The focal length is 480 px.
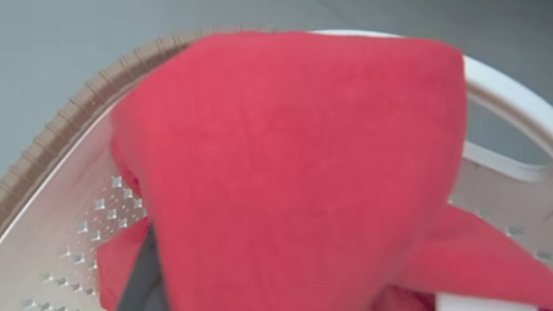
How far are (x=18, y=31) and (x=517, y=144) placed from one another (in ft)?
1.300

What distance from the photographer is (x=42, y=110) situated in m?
0.353

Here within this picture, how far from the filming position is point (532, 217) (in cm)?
18.3

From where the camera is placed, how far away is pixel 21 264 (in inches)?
7.18

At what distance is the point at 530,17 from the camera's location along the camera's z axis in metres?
0.375

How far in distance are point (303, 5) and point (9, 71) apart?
0.821 ft

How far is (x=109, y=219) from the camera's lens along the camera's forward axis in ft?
0.734

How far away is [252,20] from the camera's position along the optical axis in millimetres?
387

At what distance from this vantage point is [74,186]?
0.622ft

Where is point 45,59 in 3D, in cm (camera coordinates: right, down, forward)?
(-19.1, -8.0, 37.0)

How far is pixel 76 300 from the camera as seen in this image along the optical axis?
0.770 feet

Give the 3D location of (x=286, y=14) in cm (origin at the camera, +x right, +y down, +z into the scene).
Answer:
(0.8, -11.7, 39.0)

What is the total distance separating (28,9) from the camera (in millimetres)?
387

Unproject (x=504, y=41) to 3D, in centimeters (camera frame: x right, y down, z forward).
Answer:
(16.9, -8.6, 36.9)
